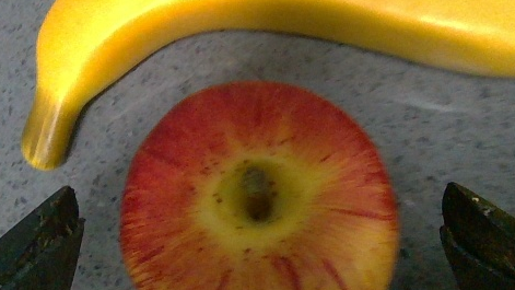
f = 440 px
[INFO] hand-frame displacement to the loose apple near x=258, y=213: right by 0.001 m; down by 0.001 m; back by 0.007 m
